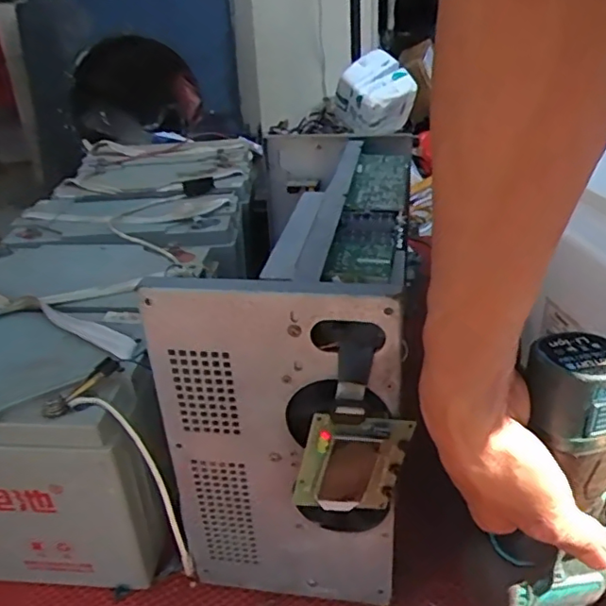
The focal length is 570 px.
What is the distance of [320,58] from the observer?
1802 millimetres

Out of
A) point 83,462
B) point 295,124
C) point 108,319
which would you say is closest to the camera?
point 83,462

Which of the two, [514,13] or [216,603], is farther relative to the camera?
[216,603]

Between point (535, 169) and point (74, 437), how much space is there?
38.5 cm

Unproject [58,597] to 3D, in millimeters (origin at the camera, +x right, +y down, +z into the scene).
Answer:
(-235, 283, 552)

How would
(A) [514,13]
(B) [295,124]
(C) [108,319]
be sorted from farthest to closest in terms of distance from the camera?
(B) [295,124] > (C) [108,319] > (A) [514,13]

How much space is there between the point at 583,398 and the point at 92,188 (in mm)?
854

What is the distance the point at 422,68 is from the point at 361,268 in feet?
5.126

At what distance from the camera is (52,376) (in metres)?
0.498

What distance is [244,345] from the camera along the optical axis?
0.395 metres

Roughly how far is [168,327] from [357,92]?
1.144 m

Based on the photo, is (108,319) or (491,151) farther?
(108,319)

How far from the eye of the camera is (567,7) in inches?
9.00

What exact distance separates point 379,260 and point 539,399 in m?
0.162

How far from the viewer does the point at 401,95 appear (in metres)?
1.411

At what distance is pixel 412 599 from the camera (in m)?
0.527

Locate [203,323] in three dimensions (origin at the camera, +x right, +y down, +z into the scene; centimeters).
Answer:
(-6.8, 1.4, 39.0)

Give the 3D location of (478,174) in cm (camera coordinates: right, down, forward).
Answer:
(7.9, -5.8, 25.9)

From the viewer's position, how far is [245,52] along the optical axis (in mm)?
1494

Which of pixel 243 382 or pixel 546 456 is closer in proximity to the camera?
pixel 546 456

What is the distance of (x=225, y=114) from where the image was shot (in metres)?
1.359

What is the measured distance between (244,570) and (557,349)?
1.158 ft

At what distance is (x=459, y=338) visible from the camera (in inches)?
11.42
